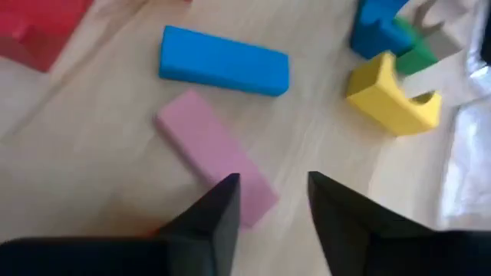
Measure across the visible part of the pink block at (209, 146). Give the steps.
Physical span ≈ 8.1 cm
Edges: (171, 102), (266, 212)
Apparent span = √((266 − 171)² + (212 − 102)²) = 145 px
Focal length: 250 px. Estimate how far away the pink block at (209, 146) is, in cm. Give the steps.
Depth = focal length × physical span ÷ apparent span = 250 × 8.1 ÷ 145 = 14.0 cm
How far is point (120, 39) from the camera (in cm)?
13.2
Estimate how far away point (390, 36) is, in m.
0.181
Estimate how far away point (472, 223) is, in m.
0.217
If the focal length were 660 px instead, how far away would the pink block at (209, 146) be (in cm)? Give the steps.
Depth = focal length × physical span ÷ apparent span = 660 × 8.1 ÷ 145 = 36.9 cm
